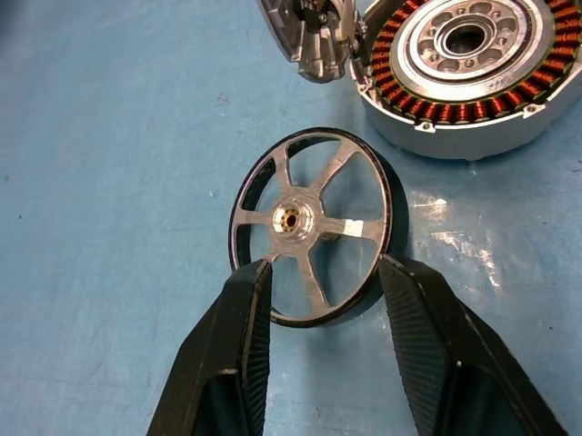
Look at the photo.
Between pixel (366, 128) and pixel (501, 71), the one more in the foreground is pixel (501, 71).
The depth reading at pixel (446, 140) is 13 cm.
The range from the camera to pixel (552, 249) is 13 cm.
